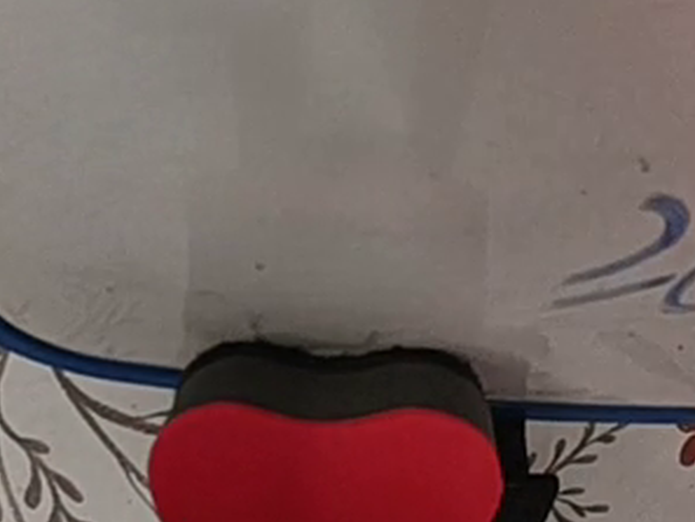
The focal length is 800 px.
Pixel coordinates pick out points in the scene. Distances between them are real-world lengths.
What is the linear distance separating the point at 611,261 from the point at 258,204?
0.034 meters

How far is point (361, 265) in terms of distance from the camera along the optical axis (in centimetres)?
7.5

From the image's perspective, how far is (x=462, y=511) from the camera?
83mm

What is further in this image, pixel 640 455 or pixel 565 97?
pixel 640 455

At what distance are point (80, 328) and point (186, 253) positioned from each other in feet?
0.081

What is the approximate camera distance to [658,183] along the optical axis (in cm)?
6.3

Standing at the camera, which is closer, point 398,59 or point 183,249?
point 398,59

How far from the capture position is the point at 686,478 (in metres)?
0.154

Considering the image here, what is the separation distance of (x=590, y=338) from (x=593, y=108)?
4.0 centimetres

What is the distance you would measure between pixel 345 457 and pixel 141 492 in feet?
0.247

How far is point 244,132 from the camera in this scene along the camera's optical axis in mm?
59

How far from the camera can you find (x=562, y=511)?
152mm

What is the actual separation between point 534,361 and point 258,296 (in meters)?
0.036

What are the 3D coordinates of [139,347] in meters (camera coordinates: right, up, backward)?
(-0.025, -0.011, -0.094)

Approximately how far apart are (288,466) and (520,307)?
0.029 metres

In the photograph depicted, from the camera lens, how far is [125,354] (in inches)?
3.76

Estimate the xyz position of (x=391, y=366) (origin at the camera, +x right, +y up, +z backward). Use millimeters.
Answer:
(5, -12, -87)

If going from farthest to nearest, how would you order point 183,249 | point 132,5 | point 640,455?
point 640,455, point 183,249, point 132,5

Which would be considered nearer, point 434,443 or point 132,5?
point 132,5

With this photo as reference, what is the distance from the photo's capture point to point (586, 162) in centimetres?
6.1

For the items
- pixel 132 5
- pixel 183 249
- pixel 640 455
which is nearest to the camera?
pixel 132 5

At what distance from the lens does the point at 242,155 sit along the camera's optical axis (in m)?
0.061

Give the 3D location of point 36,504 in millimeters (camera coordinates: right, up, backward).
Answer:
(-58, -47, -140)
